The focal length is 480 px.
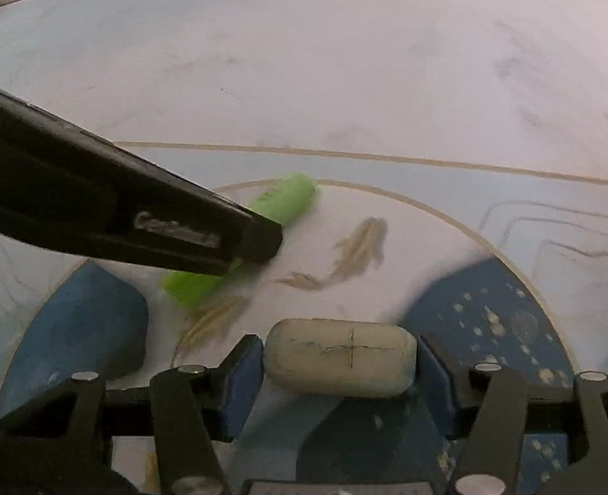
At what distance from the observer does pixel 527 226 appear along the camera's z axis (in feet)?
0.65

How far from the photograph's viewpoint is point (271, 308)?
0.634 feet

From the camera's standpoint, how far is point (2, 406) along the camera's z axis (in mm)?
179

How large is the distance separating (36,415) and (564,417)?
0.10 m

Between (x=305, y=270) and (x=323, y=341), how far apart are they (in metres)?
0.06

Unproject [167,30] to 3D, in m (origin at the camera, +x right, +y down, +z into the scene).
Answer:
(-0.119, -0.182, 0.370)

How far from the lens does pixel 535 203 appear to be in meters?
0.20

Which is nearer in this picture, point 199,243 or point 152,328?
point 199,243

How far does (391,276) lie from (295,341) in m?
0.07

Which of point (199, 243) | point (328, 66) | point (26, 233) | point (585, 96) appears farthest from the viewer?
point (328, 66)

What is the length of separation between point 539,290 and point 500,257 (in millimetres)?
22

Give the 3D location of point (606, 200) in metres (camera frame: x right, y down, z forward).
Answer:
(0.144, -0.021, 0.199)

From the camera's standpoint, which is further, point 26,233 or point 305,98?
point 305,98

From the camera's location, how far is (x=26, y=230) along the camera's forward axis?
0.254 ft

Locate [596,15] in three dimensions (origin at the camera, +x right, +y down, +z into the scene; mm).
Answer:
(234, -187, 305)

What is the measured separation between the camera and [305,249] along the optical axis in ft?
0.69

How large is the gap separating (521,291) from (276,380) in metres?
0.10

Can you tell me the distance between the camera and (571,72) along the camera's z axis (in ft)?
0.86

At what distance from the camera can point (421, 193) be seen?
0.22m

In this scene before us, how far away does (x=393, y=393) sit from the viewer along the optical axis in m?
0.14

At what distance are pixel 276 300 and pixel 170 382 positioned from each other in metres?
0.10

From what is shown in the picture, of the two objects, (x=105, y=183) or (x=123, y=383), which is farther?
(x=123, y=383)

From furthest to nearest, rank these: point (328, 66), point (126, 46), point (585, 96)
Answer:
1. point (126, 46)
2. point (328, 66)
3. point (585, 96)
